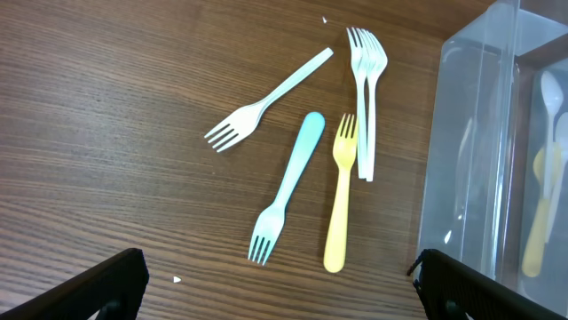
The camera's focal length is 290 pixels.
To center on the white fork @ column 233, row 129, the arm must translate left.
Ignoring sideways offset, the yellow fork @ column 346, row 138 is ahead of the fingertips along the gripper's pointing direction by 21 cm.
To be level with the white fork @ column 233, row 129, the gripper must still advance 20 cm.
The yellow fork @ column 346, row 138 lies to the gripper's right.
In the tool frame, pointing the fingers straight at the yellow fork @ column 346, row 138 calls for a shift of 7 cm to the right and 4 cm down.
